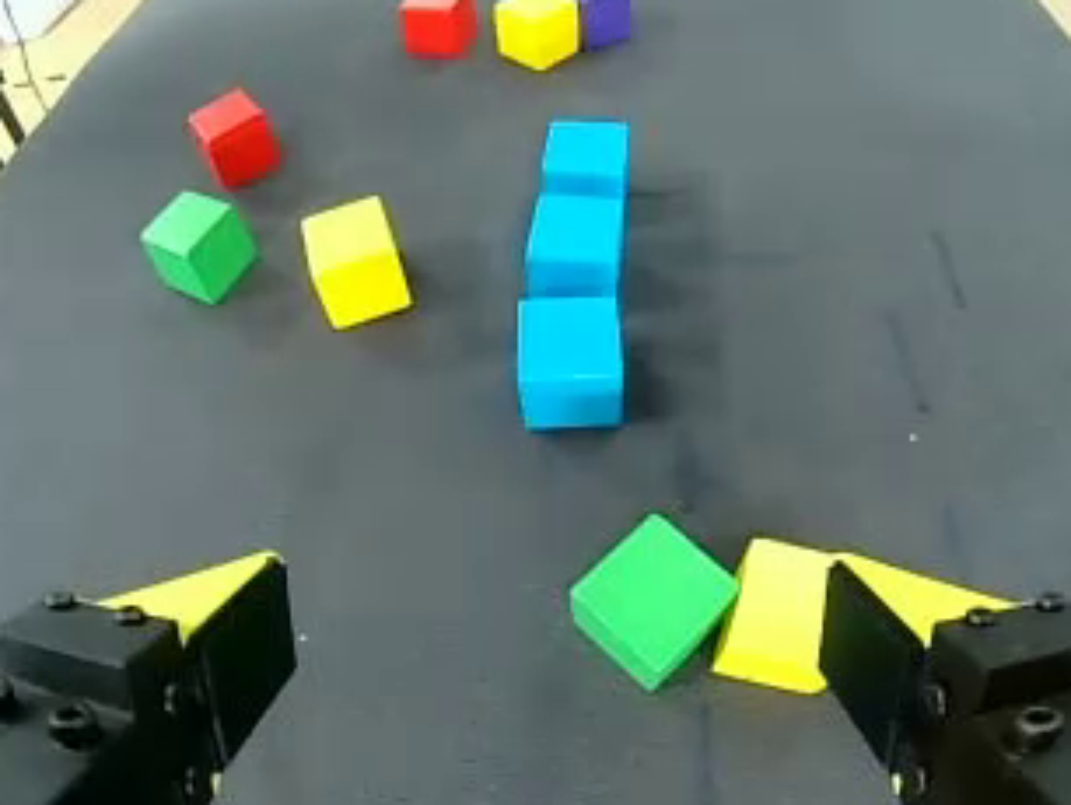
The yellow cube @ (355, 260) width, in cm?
Roughly 3.0 cm.
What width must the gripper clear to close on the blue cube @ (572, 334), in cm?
Roughly 2.9 cm.
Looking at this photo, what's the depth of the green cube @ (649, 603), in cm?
Roughly 16.5 cm.
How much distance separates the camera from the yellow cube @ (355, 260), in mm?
Roughly 239 mm.
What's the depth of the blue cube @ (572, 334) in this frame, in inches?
Roughly 8.5 in.
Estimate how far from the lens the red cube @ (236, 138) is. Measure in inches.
Roughly 11.8 in.
